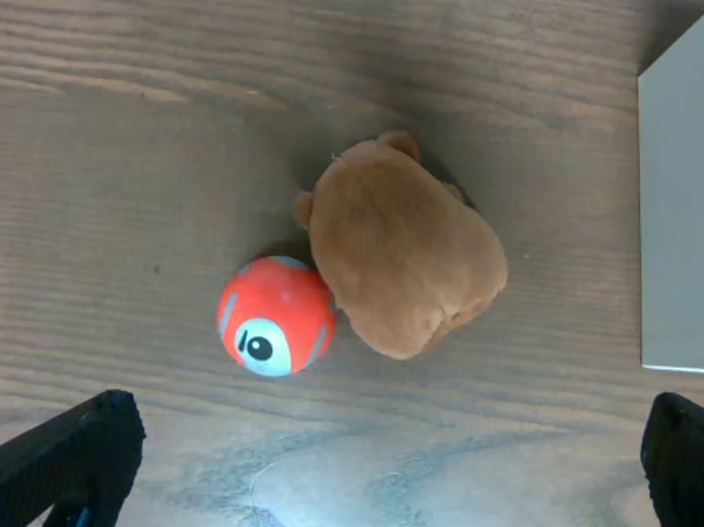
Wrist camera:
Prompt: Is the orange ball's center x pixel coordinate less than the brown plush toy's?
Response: Yes

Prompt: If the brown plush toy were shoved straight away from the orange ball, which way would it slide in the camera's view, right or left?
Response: Right

